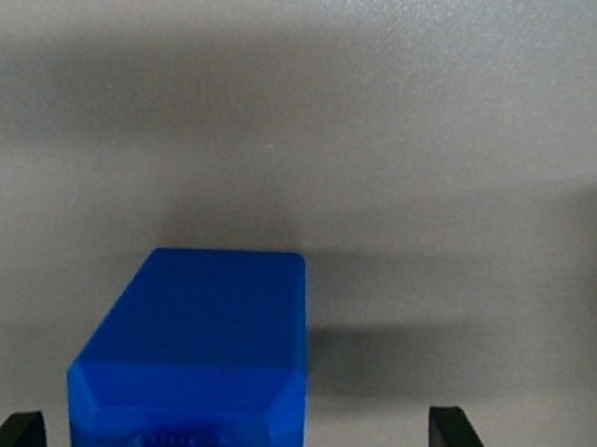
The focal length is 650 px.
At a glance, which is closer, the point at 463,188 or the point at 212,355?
the point at 212,355

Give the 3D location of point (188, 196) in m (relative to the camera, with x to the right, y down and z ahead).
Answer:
(-0.031, -0.008, 0.182)

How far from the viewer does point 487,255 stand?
185 mm

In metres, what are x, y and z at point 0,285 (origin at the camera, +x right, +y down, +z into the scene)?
(-0.088, 0.018, 0.190)

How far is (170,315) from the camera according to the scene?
144 mm

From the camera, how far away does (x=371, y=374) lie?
19.5 cm

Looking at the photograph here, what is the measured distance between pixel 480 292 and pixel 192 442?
0.337 feet

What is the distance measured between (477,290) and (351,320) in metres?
0.037

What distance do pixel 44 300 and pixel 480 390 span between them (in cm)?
13.2

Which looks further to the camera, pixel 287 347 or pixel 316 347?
pixel 316 347

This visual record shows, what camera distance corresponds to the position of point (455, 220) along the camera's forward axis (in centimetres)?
18.3

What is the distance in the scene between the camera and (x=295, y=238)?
0.608 ft

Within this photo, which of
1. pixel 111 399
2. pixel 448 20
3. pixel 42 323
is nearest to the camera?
pixel 111 399

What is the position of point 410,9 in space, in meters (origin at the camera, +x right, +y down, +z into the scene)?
(0.030, -0.057, 0.169)

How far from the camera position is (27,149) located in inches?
7.06

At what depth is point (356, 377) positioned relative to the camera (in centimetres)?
19.6

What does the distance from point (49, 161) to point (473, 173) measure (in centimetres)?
11.9

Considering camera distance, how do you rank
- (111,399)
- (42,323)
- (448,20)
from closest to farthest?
(111,399) → (448,20) → (42,323)

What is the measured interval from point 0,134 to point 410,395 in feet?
0.462

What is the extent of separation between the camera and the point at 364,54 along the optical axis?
172 millimetres

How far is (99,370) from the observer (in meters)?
0.121

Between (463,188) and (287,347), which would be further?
(463,188)

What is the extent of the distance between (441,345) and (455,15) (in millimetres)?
94
